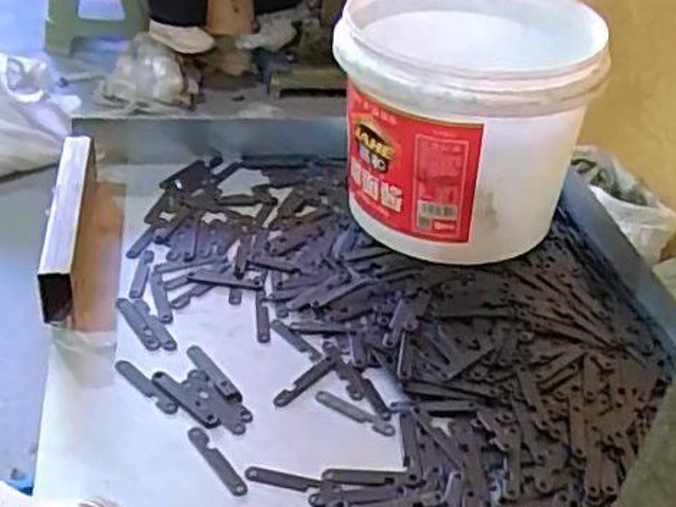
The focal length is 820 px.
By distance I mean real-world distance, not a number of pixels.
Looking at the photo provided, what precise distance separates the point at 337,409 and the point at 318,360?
0.129ft

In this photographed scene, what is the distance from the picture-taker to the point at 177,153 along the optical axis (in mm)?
682

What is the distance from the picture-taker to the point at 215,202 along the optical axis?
0.637m

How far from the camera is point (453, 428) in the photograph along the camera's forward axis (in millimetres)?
473

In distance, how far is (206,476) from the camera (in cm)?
43.3

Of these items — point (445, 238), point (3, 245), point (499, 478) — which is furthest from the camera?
point (3, 245)

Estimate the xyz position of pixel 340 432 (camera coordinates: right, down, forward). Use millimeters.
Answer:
(1, 102, 466)

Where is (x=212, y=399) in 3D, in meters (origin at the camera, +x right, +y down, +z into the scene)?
(-0.072, 0.084, 0.475)

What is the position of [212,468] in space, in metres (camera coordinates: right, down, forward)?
(-0.066, 0.113, 0.437)

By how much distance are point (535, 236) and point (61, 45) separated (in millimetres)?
2381

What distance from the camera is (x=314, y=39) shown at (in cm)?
245.5

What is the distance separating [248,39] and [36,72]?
0.648m

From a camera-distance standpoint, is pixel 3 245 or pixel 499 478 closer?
pixel 499 478

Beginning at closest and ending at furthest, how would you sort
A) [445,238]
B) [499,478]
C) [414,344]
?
[499,478], [414,344], [445,238]

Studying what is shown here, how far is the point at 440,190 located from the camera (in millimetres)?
550

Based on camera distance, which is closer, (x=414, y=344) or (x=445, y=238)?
(x=414, y=344)

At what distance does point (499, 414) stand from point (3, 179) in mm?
1737

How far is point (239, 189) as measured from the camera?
2.142 ft

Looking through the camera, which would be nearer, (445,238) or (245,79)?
(445,238)

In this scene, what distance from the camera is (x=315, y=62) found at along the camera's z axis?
2477mm

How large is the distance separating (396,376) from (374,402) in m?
0.024

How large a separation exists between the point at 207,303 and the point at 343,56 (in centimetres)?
18.8

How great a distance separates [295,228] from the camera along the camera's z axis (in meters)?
0.622
